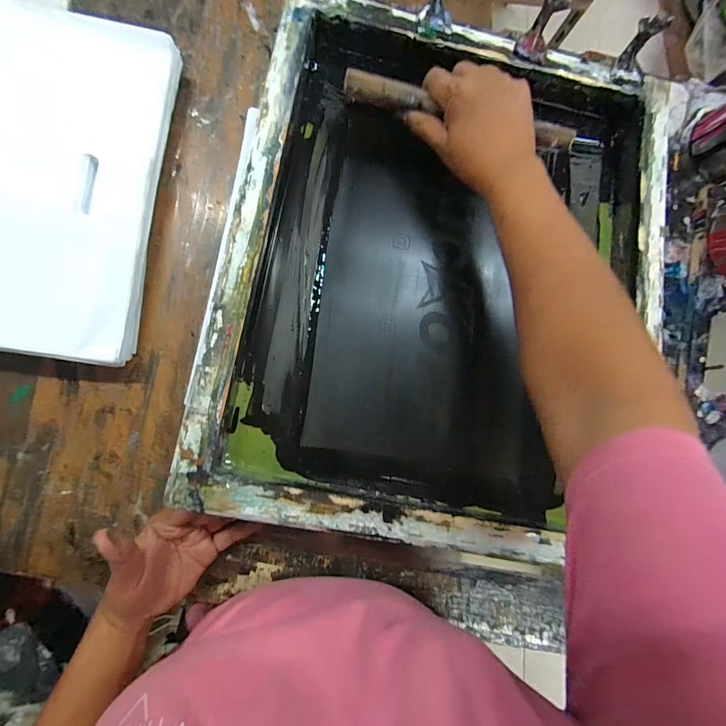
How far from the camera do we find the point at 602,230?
0.436 m

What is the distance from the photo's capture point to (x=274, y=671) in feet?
0.779

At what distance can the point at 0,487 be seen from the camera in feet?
1.159

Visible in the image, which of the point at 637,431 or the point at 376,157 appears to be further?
the point at 376,157

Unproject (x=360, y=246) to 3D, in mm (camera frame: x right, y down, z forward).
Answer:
(-5, -132, 393)

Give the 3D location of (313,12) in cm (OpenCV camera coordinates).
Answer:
(-5.6, -38.4, 38.0)

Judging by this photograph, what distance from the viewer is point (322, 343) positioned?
1.204 ft

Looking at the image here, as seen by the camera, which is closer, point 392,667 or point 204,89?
point 392,667

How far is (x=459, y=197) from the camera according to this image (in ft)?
1.374

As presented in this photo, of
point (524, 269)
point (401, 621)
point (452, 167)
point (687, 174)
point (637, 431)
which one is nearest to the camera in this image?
point (637, 431)

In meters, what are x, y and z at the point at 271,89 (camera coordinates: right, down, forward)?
(-0.097, -0.287, 0.360)

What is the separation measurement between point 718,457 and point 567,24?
1226 millimetres

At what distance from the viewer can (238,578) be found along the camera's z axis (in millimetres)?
379

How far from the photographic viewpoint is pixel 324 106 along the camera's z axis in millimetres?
406

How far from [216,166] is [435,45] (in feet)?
0.933

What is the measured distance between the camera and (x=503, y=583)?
16.50 inches

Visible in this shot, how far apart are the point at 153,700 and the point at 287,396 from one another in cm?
23.5

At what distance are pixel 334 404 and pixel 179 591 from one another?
0.812ft

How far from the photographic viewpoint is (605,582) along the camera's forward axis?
0.195 meters

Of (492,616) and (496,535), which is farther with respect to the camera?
(492,616)

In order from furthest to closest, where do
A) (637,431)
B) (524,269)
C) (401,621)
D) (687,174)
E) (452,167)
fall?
1. (687,174)
2. (452,167)
3. (524,269)
4. (401,621)
5. (637,431)

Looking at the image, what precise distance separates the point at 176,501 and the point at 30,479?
8.38 inches

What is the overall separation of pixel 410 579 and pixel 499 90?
510 millimetres
